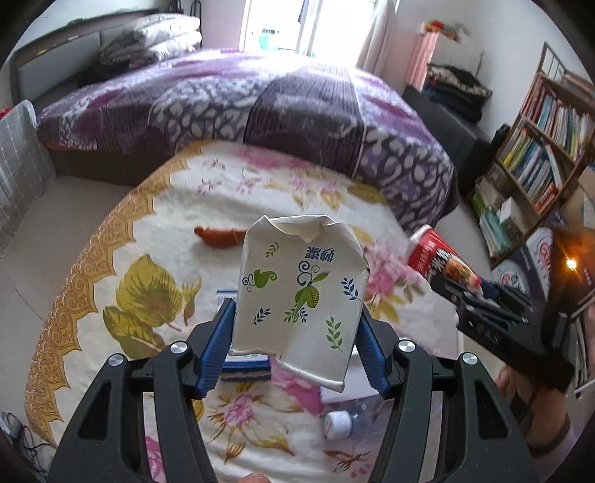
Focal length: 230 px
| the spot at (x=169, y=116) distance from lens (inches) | 17.7 |
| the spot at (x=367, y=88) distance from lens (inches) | 30.7 |
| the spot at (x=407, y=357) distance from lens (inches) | 2.6 |
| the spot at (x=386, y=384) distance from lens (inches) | 2.4 |
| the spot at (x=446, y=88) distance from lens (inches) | 42.5 |
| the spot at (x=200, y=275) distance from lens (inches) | 10.9 |
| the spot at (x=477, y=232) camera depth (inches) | 35.8 |
